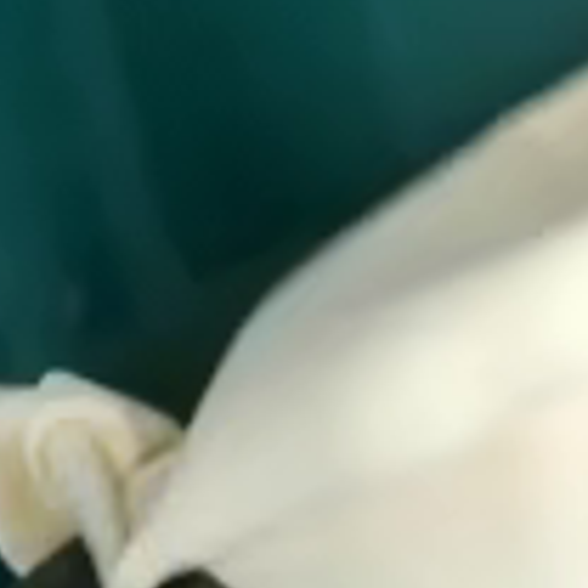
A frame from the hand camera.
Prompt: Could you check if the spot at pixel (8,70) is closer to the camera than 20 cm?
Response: No.

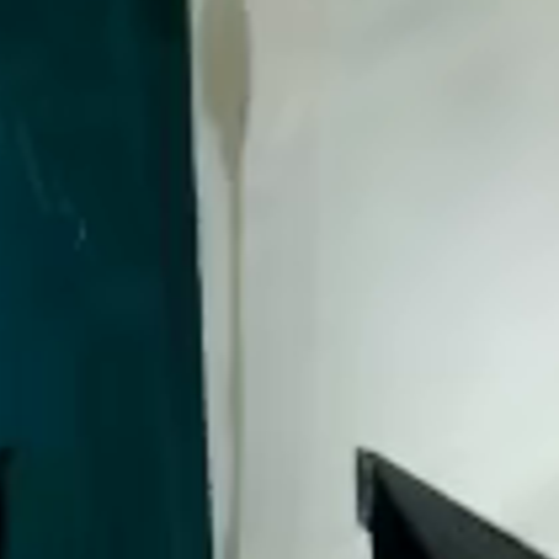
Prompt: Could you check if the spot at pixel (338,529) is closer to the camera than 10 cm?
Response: No.

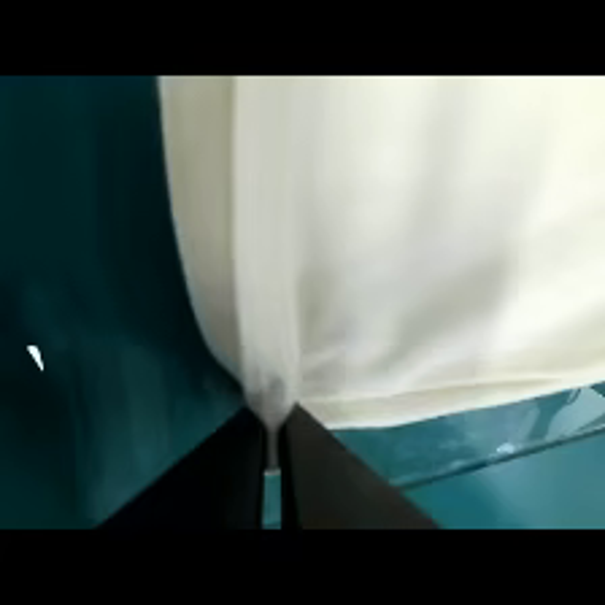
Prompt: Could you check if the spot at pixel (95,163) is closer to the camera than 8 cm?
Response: No.

